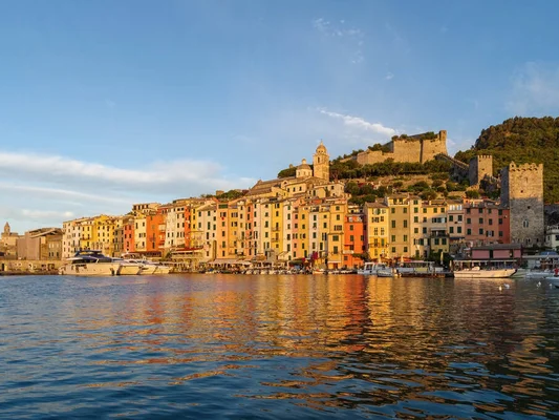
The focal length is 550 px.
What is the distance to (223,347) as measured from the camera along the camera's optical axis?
718 inches

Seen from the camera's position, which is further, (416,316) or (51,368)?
(416,316)

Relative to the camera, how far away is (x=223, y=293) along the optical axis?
43324 mm

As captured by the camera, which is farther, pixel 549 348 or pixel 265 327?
pixel 265 327

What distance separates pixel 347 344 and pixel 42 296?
31.3 metres

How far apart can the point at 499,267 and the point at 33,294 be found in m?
59.9

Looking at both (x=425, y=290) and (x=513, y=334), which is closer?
(x=513, y=334)

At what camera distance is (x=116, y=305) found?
33872 mm

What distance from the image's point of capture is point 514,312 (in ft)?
91.9

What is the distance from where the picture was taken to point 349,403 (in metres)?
11.4

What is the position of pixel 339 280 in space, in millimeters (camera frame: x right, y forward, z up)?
(6859, 63167, -8131)

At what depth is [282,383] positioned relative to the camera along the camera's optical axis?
13.2 m

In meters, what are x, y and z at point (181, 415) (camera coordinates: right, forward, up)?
(-1.92, 10.85, -4.04)

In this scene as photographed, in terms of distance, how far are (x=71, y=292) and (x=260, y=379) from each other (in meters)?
37.1

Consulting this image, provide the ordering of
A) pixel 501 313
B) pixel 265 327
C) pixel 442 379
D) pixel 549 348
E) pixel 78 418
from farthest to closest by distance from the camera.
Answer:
pixel 501 313
pixel 265 327
pixel 549 348
pixel 442 379
pixel 78 418

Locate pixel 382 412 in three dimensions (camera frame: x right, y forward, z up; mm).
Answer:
(2018, 10806, -3965)

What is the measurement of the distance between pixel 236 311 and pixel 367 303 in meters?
8.67

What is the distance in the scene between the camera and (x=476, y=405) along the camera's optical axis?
1122cm

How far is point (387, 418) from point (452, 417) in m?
1.24

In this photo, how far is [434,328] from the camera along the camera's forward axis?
2217cm

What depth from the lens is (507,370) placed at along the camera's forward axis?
566 inches

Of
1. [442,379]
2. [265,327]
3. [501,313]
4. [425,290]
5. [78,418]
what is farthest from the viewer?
[425,290]

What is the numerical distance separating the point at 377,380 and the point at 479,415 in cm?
311
